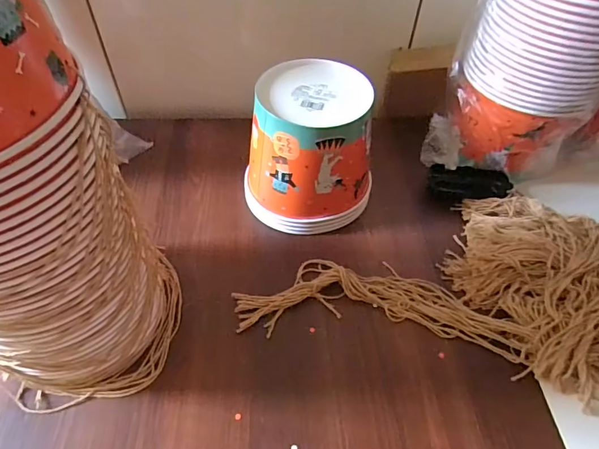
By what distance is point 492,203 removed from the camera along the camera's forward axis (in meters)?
0.549

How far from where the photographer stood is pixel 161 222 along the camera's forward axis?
1.785 ft

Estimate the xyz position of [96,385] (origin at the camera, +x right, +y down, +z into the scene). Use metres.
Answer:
(-0.196, 0.155, 0.409)

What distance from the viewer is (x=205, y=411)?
40.1cm

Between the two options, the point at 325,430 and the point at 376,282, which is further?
the point at 376,282

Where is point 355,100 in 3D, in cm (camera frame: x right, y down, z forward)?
(6.2, -13.7, 46.8)

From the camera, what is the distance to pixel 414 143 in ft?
2.119

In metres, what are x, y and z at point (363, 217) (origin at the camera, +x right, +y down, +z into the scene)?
(0.086, -0.009, 0.564)

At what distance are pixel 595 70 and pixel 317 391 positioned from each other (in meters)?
0.438

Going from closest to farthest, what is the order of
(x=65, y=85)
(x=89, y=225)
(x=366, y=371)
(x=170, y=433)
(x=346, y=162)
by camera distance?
(x=65, y=85) < (x=89, y=225) < (x=170, y=433) < (x=366, y=371) < (x=346, y=162)

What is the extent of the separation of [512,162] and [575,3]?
210 mm

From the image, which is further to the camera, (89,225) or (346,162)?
(346,162)

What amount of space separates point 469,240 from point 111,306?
0.408 m

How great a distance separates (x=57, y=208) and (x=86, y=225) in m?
0.028

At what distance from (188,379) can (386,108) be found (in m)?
0.482

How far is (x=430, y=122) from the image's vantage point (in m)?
0.662

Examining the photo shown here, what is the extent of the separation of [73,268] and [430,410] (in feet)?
1.119

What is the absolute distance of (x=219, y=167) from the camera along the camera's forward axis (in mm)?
613

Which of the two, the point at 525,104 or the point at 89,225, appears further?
the point at 525,104

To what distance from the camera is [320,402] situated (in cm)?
41.1

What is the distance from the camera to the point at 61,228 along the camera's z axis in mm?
278

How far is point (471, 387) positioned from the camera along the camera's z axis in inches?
16.78

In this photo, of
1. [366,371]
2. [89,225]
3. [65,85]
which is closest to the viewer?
[65,85]
